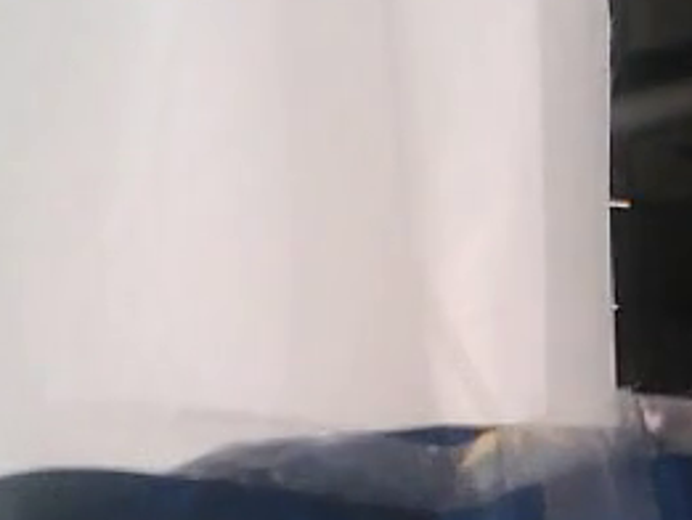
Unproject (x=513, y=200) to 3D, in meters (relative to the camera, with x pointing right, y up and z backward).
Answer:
(0.093, 0.034, -0.727)

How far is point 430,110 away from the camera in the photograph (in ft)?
2.212

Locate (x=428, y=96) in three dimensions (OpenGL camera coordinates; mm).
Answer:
(42, 83, -671)

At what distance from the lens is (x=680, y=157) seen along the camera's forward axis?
7.956ft

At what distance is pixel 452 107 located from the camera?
0.682m

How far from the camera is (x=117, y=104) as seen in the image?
1.869 feet

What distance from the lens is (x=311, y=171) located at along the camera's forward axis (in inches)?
25.13

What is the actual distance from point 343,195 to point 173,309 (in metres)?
0.103

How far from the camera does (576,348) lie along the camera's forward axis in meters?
0.788

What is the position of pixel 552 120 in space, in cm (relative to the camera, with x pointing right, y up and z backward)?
(11.6, 7.9, -73.0)

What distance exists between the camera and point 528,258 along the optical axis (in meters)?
0.745

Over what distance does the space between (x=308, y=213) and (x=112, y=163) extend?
0.106 metres

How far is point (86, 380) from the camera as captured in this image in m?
0.590

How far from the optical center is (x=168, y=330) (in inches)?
23.99
